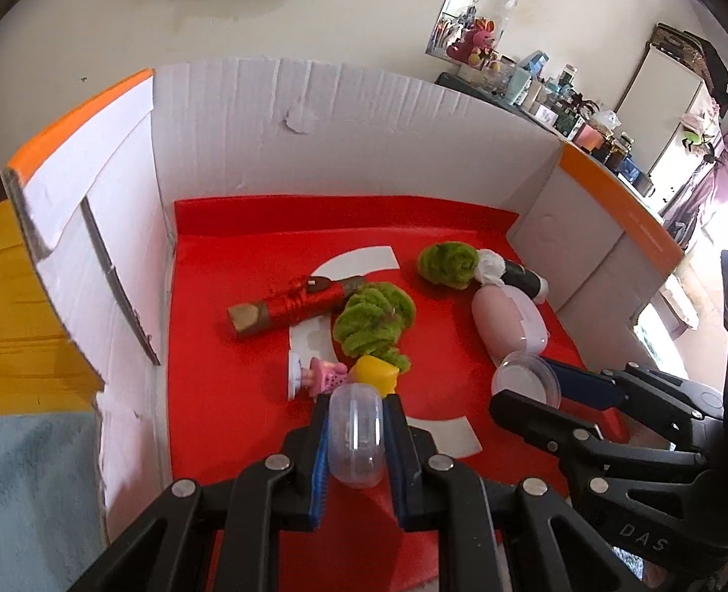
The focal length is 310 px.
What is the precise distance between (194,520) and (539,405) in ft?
0.412

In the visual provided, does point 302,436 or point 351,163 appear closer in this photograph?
point 302,436

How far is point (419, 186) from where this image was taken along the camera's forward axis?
18.2cm

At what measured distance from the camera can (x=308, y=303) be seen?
0.133 metres

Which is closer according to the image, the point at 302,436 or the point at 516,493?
the point at 516,493

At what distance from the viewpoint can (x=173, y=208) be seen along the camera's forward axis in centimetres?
13.8

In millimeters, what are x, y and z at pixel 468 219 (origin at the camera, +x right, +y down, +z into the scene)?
(75, -56, 212)

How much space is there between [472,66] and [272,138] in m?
1.122

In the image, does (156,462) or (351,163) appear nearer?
(156,462)

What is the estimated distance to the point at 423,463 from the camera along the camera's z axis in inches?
2.93

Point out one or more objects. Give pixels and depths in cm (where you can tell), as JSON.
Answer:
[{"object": "red sheet", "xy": [235, 420], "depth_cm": 10.5}, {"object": "small clear plastic capsule", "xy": [358, 437]}]

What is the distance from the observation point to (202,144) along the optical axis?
0.398 feet

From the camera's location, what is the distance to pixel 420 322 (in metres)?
0.157

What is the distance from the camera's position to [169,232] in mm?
141

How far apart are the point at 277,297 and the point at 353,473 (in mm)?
78

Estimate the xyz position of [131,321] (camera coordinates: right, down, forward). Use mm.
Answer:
(-82, 7, 88)

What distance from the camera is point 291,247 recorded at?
0.169 m

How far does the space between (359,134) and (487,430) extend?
0.518 feet
